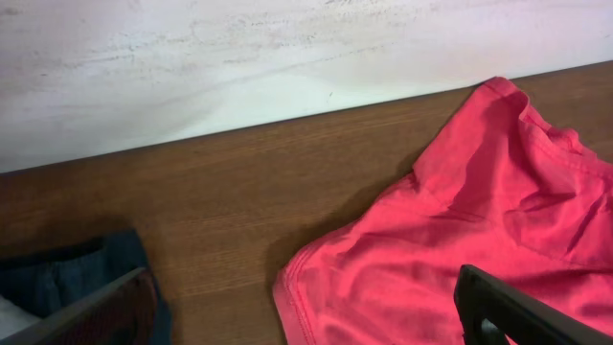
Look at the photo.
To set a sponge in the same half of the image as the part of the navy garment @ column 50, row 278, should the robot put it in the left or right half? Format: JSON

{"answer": "left"}

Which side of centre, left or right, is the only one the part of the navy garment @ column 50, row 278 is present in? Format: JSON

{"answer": "left"}

